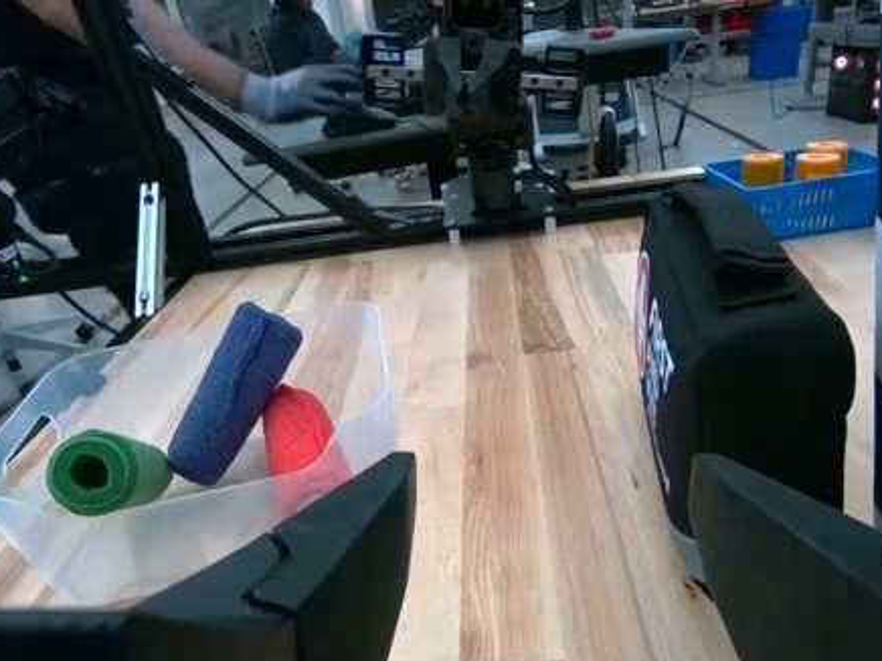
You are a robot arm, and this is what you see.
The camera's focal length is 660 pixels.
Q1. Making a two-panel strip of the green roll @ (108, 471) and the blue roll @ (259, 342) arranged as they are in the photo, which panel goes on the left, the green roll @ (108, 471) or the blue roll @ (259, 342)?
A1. the green roll

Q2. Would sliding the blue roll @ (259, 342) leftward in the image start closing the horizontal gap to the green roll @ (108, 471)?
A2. yes

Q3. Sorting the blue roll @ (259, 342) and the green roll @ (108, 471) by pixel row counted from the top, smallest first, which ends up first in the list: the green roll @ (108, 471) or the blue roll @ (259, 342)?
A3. the blue roll

